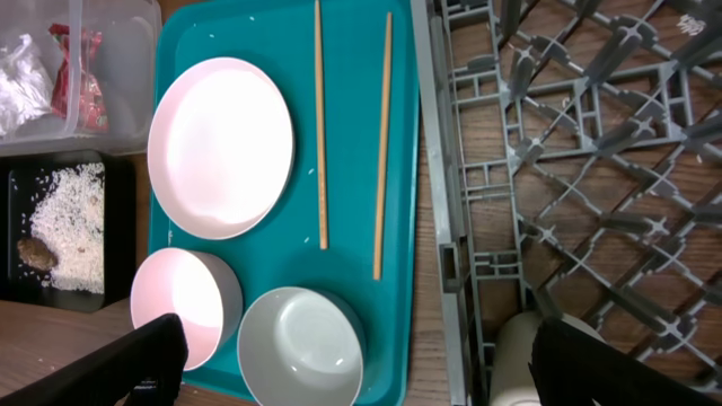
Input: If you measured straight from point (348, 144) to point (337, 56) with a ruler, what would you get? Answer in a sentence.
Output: Between point (348, 144) and point (337, 56), the distance is 8.5 centimeters.
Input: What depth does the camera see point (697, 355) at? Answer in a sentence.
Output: The distance between the lens and point (697, 355) is 24.2 centimeters.
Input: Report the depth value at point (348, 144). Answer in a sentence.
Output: Point (348, 144) is at a depth of 34.3 centimeters.
